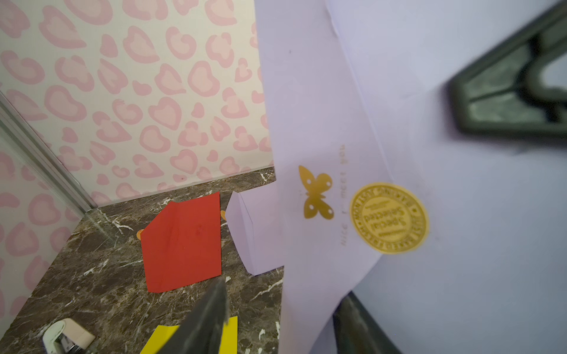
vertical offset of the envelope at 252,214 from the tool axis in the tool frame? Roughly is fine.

The up/down offset of the envelope at 252,214 from the tool axis, in gripper coordinates, is 194 mm down.

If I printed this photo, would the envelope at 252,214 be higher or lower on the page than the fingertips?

In the photo, the envelope at 252,214 appears higher than the fingertips.

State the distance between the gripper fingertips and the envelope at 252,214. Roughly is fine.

The Euclidean distance from the gripper fingertips to the envelope at 252,214 is 372 mm.

